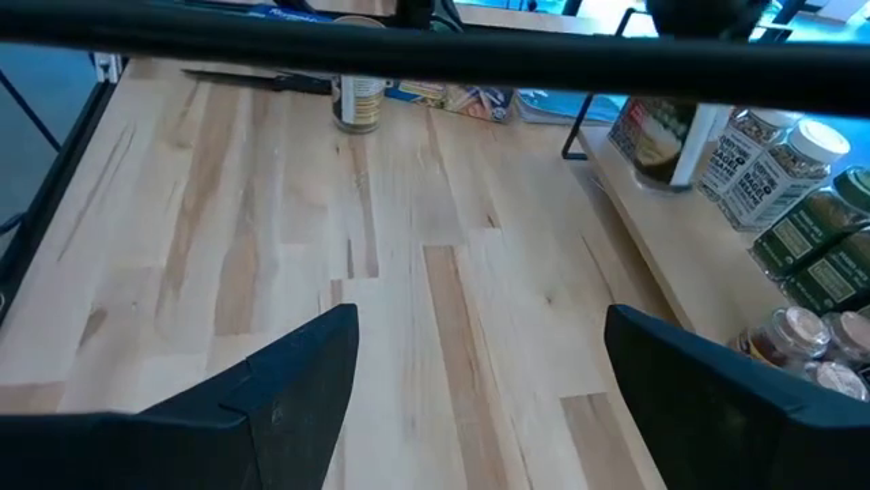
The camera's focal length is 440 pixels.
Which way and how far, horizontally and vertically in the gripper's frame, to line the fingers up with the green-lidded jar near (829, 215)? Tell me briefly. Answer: Shift 0.313 metres right and 0.047 metres down.
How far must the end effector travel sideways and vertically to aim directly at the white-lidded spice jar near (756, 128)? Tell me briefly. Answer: Slide 0.291 metres right and 0.016 metres up.
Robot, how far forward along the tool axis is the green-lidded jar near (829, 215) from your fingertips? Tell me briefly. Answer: 0.256 metres more.
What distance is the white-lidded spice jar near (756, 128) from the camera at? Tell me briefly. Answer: 0.421 metres, roughly.
